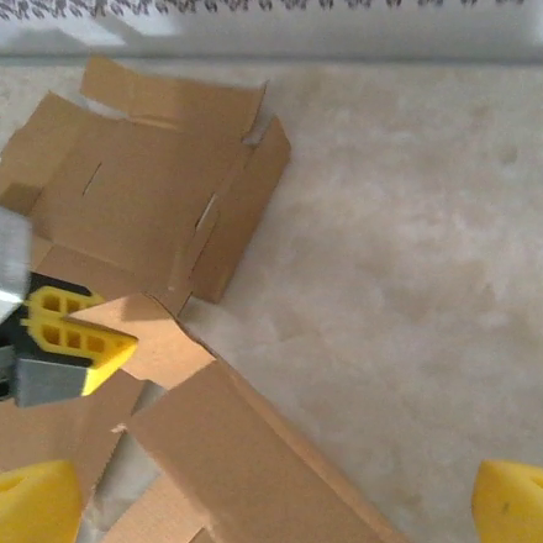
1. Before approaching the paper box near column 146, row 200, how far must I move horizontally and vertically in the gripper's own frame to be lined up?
You'd move 12.0 centimetres left and 4.2 centimetres down.
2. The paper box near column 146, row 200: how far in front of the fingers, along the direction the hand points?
That'd be 38.9 centimetres.
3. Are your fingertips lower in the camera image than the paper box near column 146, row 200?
Yes.
